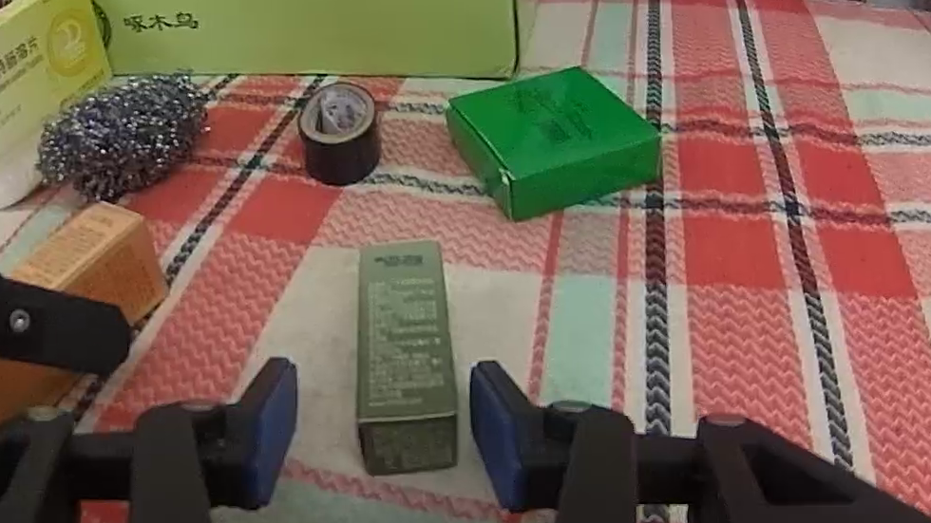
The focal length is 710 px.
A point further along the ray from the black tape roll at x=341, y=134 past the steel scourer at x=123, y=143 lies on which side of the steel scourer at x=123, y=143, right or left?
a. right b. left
b. left
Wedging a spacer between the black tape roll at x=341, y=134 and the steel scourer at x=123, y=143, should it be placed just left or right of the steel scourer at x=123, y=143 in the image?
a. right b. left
a. right
